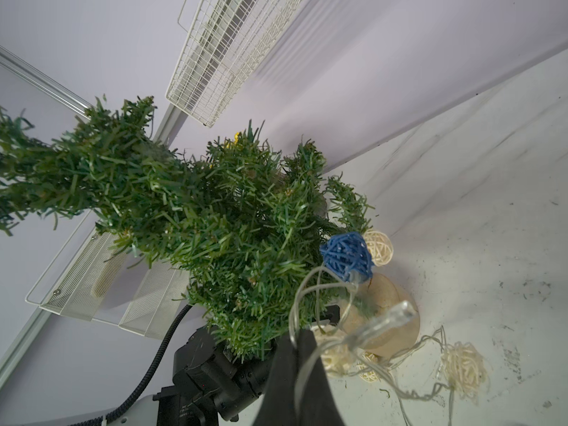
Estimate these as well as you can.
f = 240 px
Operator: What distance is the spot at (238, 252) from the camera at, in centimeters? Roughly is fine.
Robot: The camera is separated from the spot at (238, 252) by 18 centimeters.
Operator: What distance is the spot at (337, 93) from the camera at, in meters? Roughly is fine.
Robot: The spot at (337, 93) is at a depth of 0.50 meters.
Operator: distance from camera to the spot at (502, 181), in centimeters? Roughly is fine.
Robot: The camera is separated from the spot at (502, 181) by 31 centimeters.
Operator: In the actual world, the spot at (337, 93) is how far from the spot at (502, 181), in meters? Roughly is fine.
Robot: The distance from the spot at (337, 93) to the spot at (502, 181) is 0.33 meters.
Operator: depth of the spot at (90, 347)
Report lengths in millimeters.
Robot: The range from the camera to the spot at (90, 347) is 637 millimeters.
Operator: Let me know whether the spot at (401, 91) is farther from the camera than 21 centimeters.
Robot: yes
